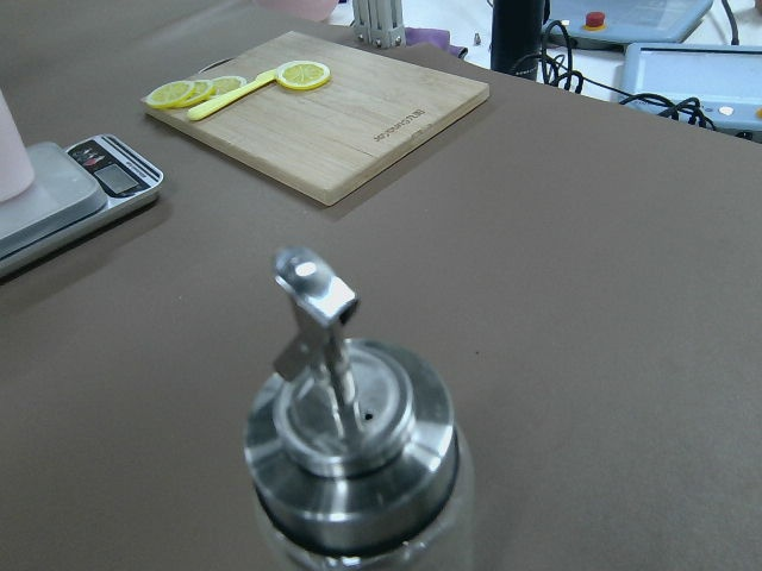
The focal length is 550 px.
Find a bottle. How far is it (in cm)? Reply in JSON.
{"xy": [358, 458], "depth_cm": 12.0}
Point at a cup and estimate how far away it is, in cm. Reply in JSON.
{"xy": [17, 173], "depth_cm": 45.7}
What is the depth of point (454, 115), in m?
0.55
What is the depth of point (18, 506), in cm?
30.3
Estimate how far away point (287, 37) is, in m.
0.74
